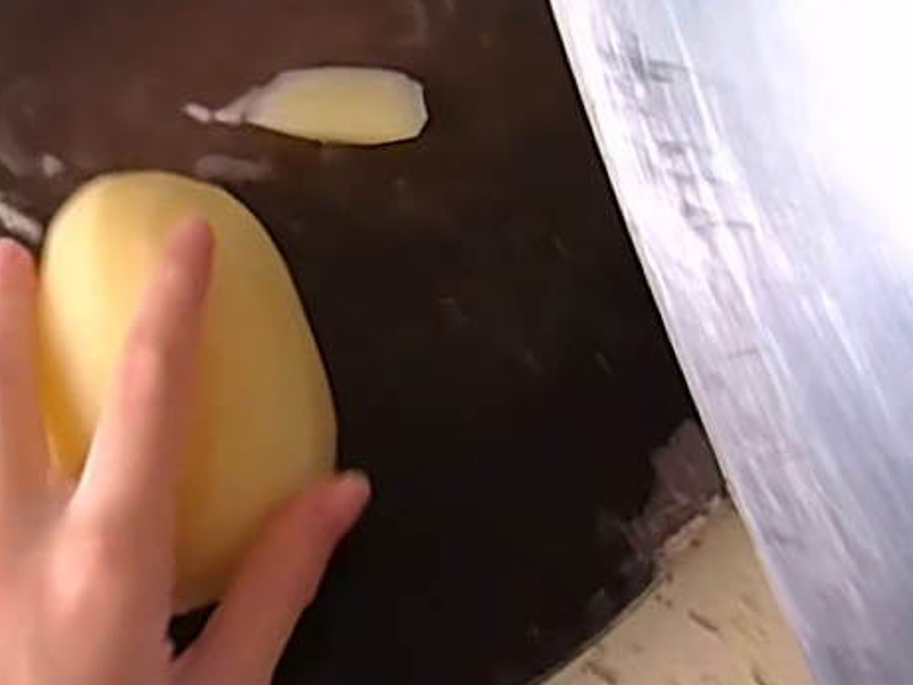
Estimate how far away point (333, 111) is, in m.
0.305
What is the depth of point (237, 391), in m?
0.233
